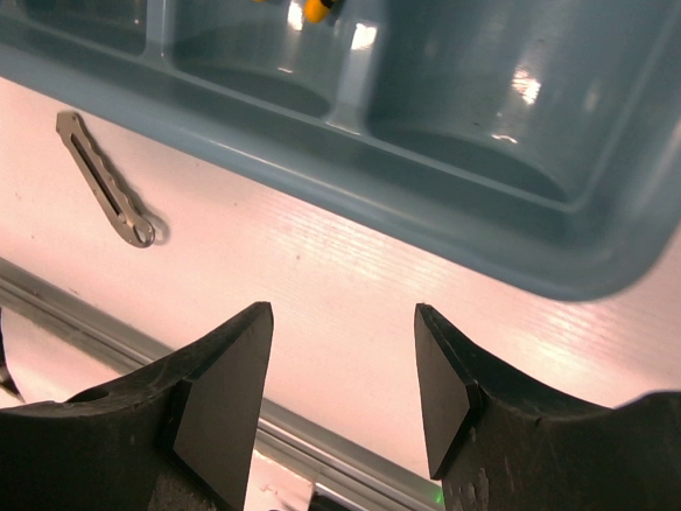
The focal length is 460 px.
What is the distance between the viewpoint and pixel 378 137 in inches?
8.49

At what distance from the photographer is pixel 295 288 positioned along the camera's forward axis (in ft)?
1.095

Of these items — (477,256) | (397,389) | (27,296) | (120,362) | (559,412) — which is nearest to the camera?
(559,412)

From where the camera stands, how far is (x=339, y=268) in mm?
311

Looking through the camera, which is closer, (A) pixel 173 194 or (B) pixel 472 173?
(B) pixel 472 173

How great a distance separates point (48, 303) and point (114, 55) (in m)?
0.332

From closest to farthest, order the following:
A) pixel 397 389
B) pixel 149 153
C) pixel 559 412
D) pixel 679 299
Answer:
pixel 559 412, pixel 679 299, pixel 397 389, pixel 149 153

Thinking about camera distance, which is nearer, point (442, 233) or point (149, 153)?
point (442, 233)

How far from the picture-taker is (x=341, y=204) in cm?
19.0

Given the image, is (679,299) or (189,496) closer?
(189,496)

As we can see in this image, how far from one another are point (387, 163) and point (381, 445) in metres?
0.237

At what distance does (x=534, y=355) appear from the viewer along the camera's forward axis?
27.0 cm

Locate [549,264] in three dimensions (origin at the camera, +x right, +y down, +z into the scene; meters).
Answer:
(0.075, 0.003, 0.161)

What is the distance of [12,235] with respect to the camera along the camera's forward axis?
1.561ft

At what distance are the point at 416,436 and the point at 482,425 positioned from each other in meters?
0.283

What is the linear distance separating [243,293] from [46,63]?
0.191m

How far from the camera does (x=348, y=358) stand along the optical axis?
1.095ft

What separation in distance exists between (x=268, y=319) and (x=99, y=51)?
0.215 m

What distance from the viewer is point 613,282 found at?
0.153m

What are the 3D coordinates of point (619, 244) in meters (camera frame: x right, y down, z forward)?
(0.094, -0.004, 0.148)

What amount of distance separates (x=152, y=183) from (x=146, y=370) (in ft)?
0.997

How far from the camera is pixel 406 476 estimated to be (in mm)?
348

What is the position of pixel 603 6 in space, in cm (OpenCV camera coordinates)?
(11.7, -11.0, 19.6)
